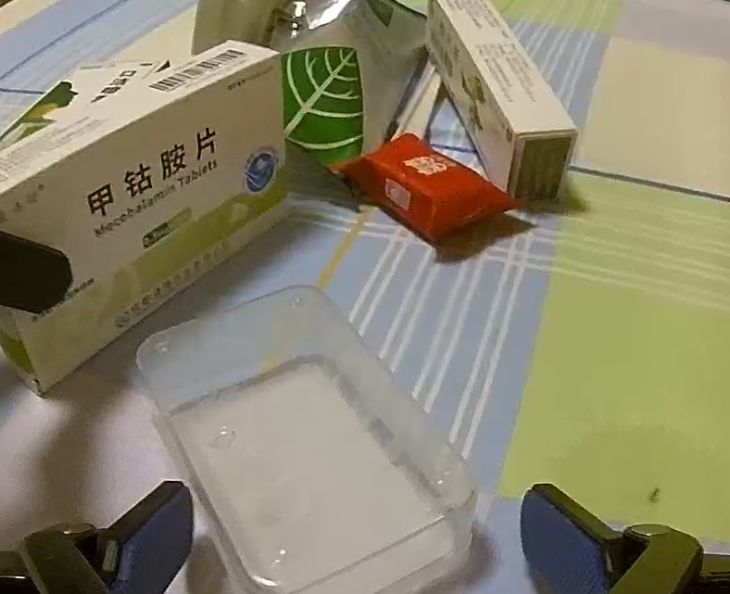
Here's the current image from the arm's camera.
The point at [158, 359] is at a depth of 20.3 centimeters.
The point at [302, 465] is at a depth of 17.4 centimeters.
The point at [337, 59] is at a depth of 29.1 centimeters.
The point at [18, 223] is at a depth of 17.0 centimeters.
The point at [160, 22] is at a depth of 44.7 centimeters.
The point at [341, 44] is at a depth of 29.4 centimeters.
